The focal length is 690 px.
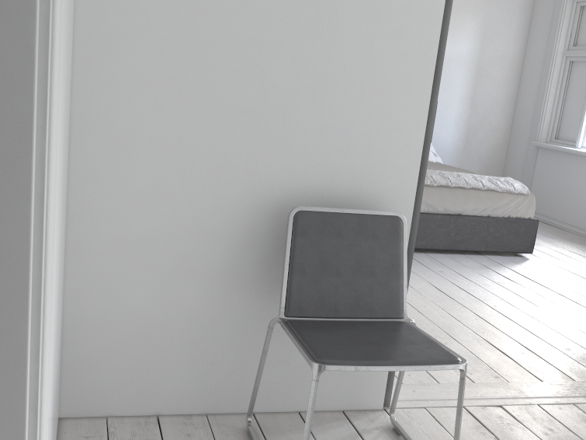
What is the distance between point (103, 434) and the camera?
7.34 ft

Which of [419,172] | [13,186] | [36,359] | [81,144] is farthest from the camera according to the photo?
[419,172]

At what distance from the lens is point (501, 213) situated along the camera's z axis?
547 cm

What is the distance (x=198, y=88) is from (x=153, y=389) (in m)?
1.04

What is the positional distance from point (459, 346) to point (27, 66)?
278cm

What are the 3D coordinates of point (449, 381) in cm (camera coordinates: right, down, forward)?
(68, 70, 299)

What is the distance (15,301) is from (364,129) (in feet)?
4.82

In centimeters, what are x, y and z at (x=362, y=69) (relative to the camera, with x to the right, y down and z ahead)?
(23, -50, 233)

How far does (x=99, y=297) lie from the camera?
2.26 meters

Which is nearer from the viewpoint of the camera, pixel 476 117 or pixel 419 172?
pixel 419 172

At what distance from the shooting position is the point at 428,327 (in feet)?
12.0

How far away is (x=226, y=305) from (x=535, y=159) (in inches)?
242

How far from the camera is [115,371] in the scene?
2328 mm

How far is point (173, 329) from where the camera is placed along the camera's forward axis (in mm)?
2351

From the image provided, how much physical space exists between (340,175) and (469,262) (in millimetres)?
3119

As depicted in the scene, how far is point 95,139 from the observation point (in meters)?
2.15

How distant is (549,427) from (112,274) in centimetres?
175

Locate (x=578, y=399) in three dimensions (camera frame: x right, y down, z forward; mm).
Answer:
(1225, 768, 2952)

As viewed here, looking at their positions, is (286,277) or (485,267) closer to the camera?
(286,277)

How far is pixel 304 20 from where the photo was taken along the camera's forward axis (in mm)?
2240

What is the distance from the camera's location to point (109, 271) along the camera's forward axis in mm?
2247

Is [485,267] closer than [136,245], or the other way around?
[136,245]

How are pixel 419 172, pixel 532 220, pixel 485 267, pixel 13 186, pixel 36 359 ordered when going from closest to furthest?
pixel 13 186
pixel 36 359
pixel 419 172
pixel 485 267
pixel 532 220
